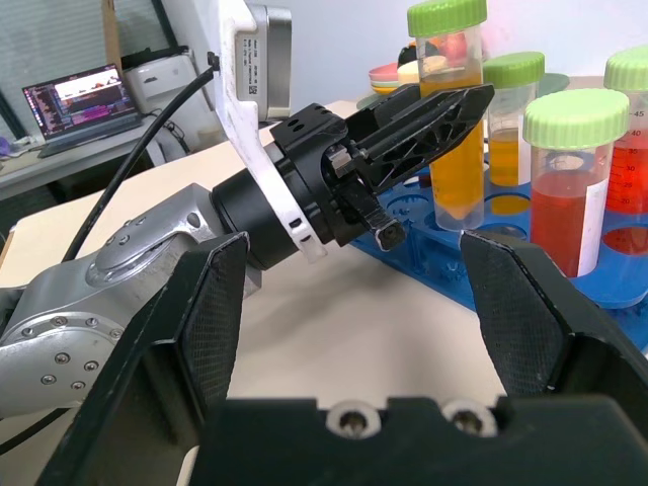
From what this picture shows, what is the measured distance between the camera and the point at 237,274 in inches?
3.79

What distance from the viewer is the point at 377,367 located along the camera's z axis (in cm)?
21.8

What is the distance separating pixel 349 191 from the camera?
0.18 m

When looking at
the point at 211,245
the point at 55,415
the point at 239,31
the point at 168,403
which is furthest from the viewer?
the point at 55,415

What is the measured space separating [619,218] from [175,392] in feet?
0.83

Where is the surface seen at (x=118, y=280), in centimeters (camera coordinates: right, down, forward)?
(-8.5, 1.6, 16.9)

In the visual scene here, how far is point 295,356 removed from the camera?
240 mm

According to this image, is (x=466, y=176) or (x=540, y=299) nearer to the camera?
(x=540, y=299)

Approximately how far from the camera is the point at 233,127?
0.529 feet

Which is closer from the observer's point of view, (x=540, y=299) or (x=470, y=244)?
(x=540, y=299)

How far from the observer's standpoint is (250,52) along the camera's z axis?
0.15m

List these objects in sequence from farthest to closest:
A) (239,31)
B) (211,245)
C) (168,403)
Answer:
1. (239,31)
2. (211,245)
3. (168,403)

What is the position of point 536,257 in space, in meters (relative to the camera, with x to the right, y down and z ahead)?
(0.042, 0.003, 0.077)

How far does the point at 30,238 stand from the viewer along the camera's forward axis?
527 mm

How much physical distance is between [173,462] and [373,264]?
0.806ft

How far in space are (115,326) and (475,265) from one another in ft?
0.49

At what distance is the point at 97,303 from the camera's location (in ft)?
0.55

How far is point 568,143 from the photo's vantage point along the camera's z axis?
0.560ft

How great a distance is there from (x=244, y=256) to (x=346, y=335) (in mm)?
157

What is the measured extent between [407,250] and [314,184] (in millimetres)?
121

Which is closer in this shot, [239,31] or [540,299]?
[540,299]

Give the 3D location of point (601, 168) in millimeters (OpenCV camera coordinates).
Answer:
(124, -33, 176)

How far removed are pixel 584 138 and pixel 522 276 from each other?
13.0 centimetres
